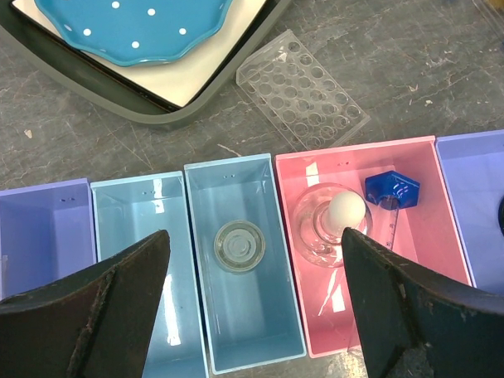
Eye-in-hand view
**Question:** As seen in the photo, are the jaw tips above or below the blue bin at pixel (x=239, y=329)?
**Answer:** above

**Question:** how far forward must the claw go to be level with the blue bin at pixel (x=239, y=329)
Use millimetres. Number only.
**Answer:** 22

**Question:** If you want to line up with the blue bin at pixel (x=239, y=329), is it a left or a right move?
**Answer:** left

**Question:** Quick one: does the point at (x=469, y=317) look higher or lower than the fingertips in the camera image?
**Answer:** lower

